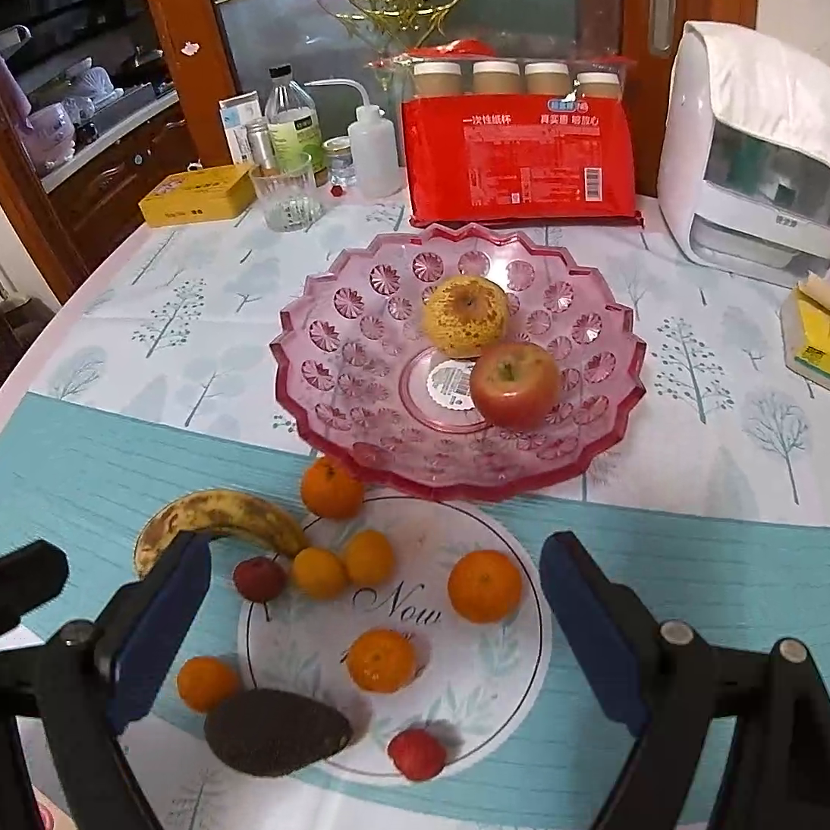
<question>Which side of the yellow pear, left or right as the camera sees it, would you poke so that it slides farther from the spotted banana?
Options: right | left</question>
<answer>left</answer>
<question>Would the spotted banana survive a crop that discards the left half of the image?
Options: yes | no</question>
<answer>no</answer>
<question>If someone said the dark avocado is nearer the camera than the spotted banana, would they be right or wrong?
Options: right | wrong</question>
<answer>right</answer>
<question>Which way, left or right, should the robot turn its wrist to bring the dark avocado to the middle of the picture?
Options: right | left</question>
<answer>left</answer>
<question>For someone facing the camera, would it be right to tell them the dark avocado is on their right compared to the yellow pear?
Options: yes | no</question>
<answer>yes</answer>
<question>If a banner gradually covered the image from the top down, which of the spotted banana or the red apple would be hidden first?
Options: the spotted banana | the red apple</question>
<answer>the red apple</answer>
